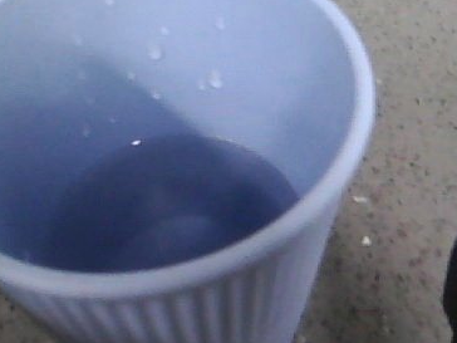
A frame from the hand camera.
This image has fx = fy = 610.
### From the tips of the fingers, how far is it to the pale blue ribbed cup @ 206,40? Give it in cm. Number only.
6.0

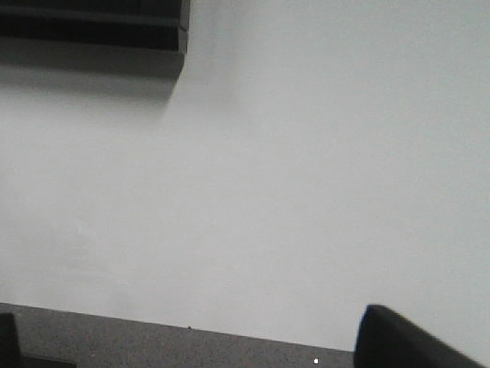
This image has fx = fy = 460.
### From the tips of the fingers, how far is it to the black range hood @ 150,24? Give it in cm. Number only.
34.6

